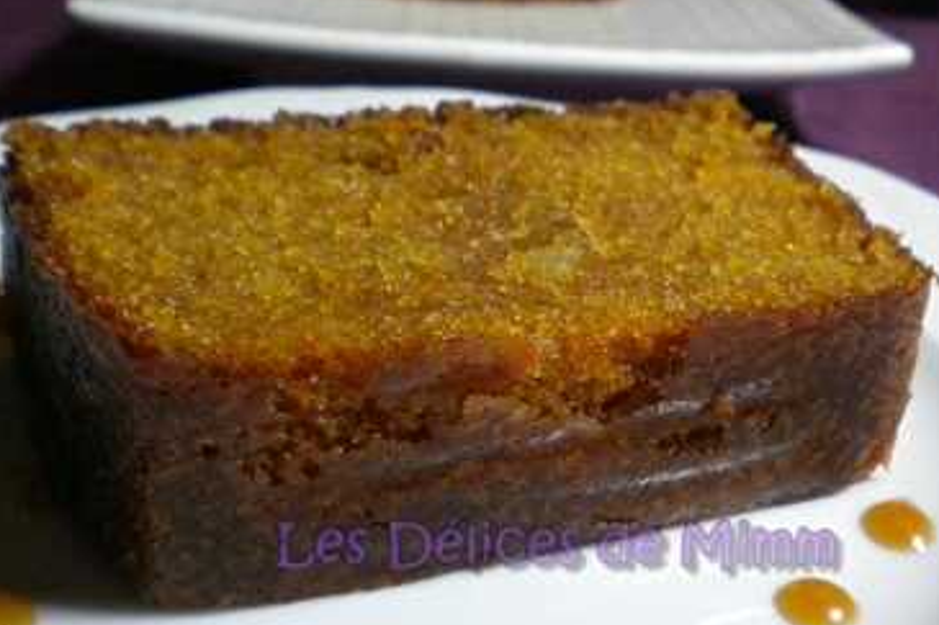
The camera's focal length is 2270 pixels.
Operator: Let me know the depth of the point at (549,474). Round it.
Robot: 25 centimeters.
Operator: Give me the range from the camera to the white rectangular plate seen at (631,32). Round it.
Robot: 39 centimeters.
Operator: Estimate the camera's range to the slice of cake seen at (441,335). Round it.
Robot: 24 centimeters.
Operator: the depth at the point at (16,492)? Round it.
Robot: 25 centimeters.
Operator: Would you say the point at (677,217) sits under 50 centimeters away from the camera? True or false?
Robot: True.
Operator: Work out how far the point at (353,299) is from the camera's viewpoint. Round it.
Robot: 24 centimeters.
